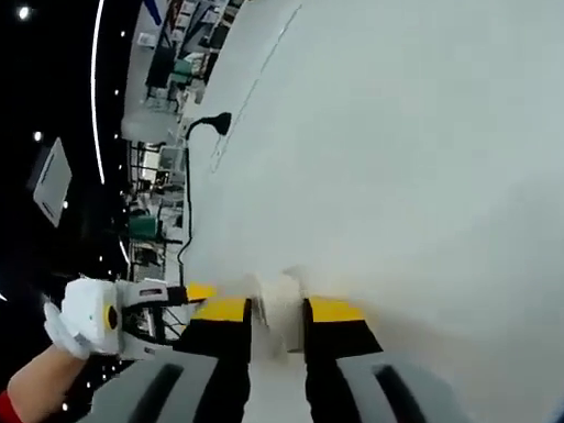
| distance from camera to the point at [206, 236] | 41 cm |
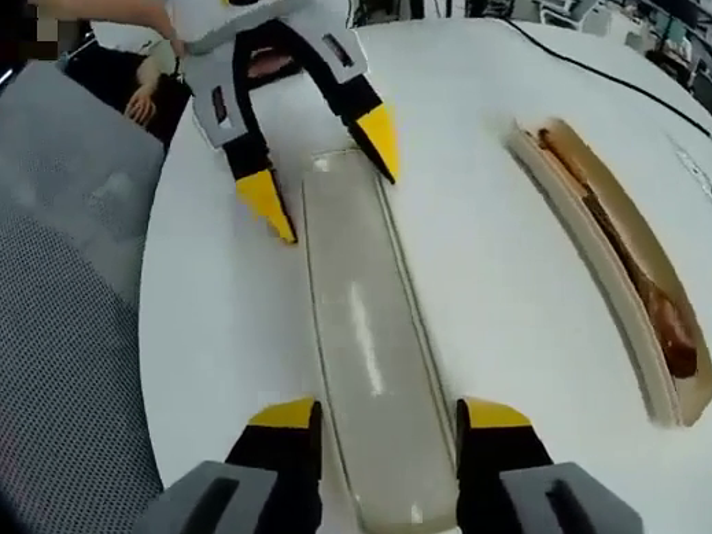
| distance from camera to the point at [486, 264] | 15 cm |
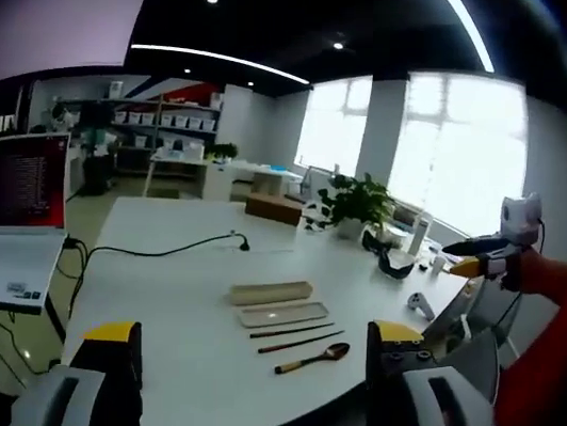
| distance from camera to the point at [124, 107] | 435 cm |
